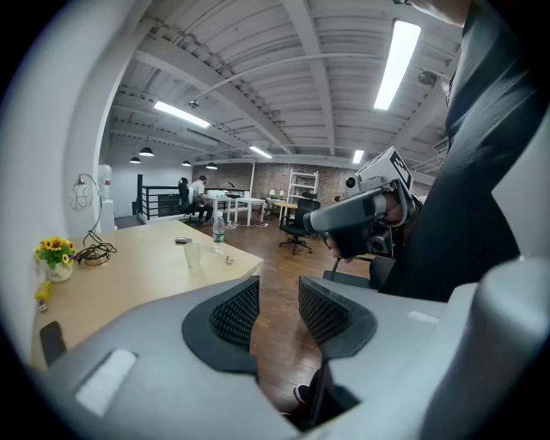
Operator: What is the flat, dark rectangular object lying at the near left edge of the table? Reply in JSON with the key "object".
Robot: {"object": "smartphone"}
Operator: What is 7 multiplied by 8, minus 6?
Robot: 50
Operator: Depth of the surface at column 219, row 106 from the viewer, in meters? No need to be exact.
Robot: 2.3 metres or so.
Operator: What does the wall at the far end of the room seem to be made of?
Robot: Brick
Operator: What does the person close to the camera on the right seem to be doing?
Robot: The person seems to be holding a handheld gripper device beside the table.
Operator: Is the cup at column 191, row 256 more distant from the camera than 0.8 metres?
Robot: no
